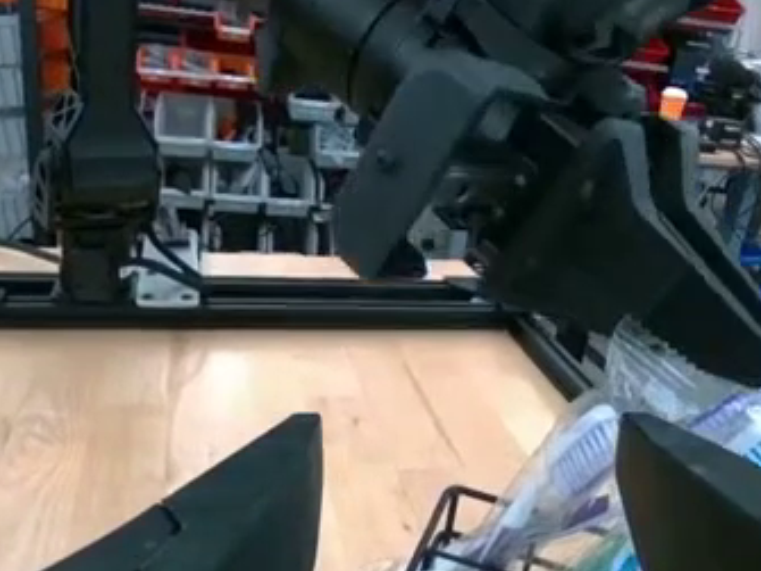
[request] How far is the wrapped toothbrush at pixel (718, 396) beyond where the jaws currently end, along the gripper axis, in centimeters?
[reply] 8.2
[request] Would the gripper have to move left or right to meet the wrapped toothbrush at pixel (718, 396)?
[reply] right
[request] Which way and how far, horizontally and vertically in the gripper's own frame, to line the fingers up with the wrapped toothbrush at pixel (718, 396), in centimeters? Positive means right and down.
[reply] [7.6, 3.5]
